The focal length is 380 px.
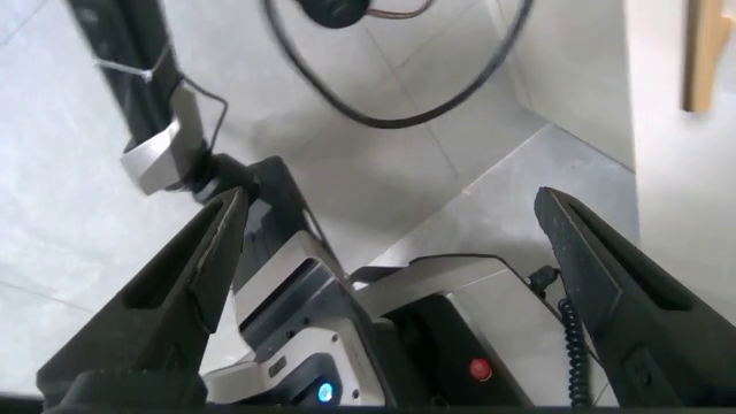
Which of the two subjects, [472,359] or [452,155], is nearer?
[472,359]

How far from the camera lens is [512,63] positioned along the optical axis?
778 mm

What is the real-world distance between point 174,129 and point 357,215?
0.53 m

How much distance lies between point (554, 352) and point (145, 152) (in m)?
0.66

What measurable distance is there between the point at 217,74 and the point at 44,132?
0.29 meters

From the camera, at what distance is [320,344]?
0.46m

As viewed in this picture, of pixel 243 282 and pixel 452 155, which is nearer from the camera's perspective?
pixel 243 282

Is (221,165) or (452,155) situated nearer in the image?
(221,165)

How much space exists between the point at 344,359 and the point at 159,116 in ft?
1.24

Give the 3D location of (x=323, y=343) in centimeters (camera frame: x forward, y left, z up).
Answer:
(46.1, 5.2, -16.9)

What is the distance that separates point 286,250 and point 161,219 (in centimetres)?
38.0

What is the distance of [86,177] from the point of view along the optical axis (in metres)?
0.67

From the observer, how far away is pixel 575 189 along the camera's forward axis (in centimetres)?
80.6

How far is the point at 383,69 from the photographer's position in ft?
2.30

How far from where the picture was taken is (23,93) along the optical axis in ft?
1.85

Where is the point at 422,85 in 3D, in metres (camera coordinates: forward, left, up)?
(0.747, -0.113, 0.240)

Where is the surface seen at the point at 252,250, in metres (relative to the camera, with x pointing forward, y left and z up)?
(0.595, 0.180, -0.070)

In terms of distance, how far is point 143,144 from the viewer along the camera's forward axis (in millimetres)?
493

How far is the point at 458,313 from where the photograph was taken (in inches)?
25.24

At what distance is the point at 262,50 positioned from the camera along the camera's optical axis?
637mm

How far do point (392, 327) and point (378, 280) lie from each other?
0.704ft
